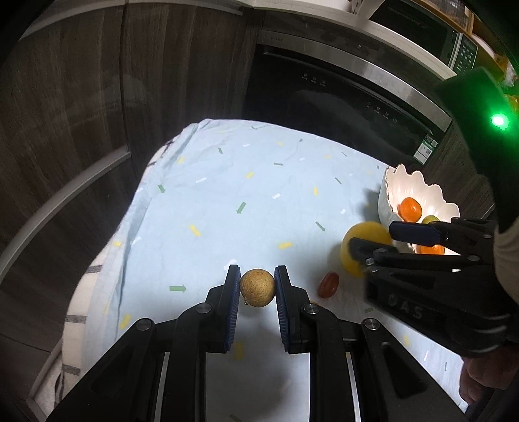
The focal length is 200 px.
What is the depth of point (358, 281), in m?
0.195
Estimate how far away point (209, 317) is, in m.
0.072
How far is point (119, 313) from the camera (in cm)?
12.1
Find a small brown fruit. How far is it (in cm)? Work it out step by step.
Pixel: (256, 283)
Endpoints: (255, 268), (258, 307)
Size in the image = √((258 − 255)² + (307 − 268)²) = 39 px
Real size ≈ 2.2 cm
Distance = focal length × real size ÷ size in the image = 200 × 2.2 ÷ 39 = 11.3 cm
